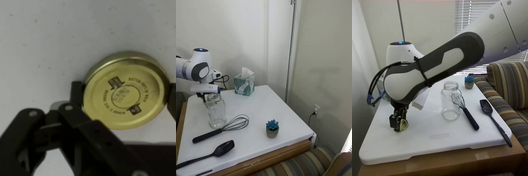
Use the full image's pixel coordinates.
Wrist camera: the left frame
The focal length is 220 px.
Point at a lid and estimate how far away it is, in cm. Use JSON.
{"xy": [125, 96], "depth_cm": 16.1}
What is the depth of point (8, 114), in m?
0.18
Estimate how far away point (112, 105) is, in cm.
16.5
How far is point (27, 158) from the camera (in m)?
0.09
